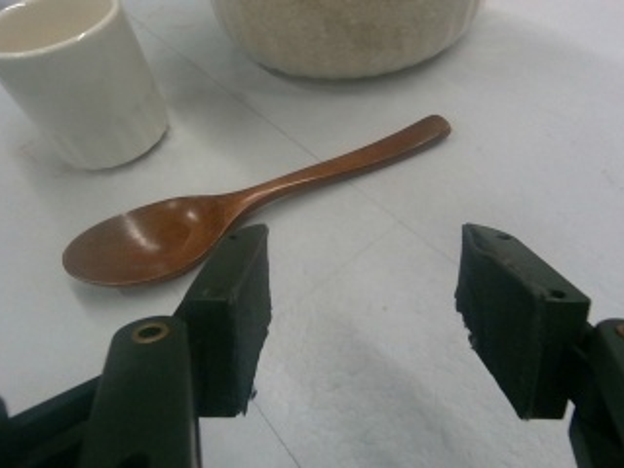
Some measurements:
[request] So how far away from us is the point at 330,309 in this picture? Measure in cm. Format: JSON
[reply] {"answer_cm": 16.4}
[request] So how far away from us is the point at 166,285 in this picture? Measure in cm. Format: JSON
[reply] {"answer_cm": 18.0}
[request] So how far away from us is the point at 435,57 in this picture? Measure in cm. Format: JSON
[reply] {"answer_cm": 25.7}
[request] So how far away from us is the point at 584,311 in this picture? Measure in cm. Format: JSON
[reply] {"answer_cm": 6.7}
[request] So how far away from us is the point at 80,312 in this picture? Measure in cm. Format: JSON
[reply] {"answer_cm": 17.6}
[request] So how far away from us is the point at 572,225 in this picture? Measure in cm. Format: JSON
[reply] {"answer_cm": 17.3}
